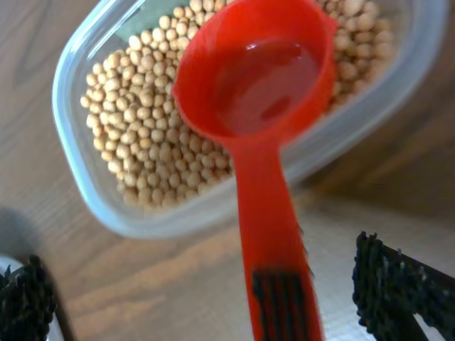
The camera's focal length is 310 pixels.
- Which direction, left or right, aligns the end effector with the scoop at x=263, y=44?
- right
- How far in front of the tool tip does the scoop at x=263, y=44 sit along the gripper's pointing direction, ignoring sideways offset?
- 7.6 centimeters
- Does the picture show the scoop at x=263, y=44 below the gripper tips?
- no
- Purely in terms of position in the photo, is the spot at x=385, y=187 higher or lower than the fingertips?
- higher
